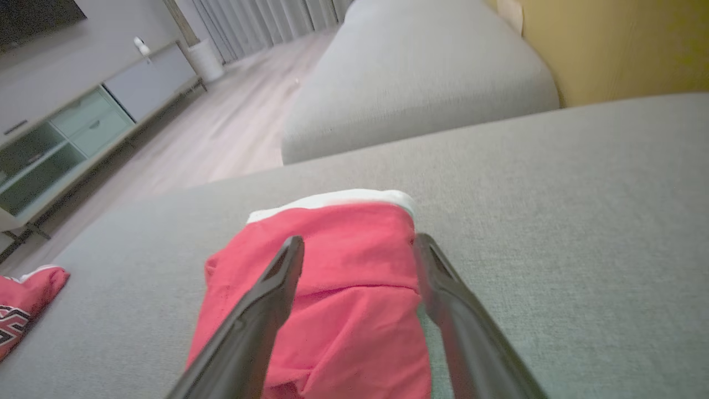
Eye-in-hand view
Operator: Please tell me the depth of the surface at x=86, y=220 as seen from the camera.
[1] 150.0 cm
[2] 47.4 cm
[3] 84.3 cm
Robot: 1
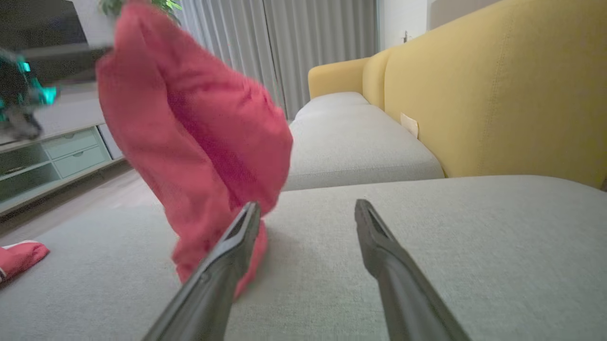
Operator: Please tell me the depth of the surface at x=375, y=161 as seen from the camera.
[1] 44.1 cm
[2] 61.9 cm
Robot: 2
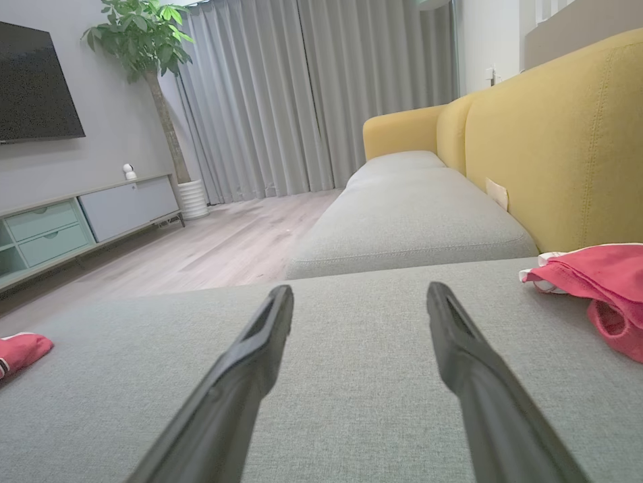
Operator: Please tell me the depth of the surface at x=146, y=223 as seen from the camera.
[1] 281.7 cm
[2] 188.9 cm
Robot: 1
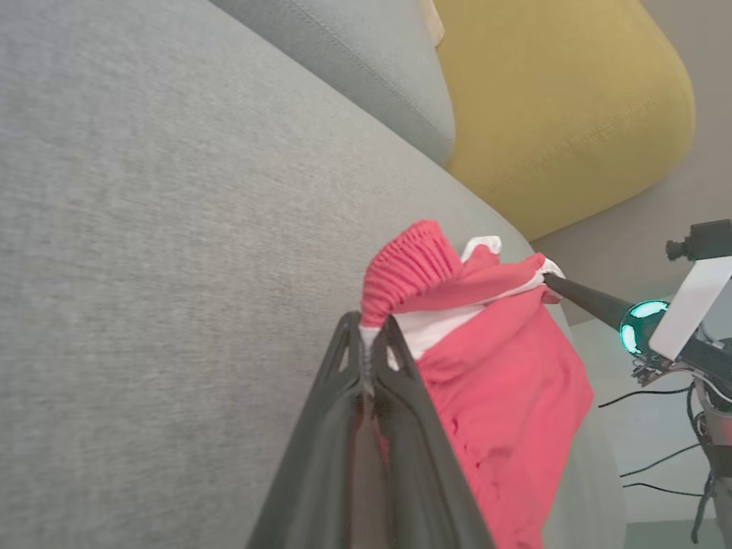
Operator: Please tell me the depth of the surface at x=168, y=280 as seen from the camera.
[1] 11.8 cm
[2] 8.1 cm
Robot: 1
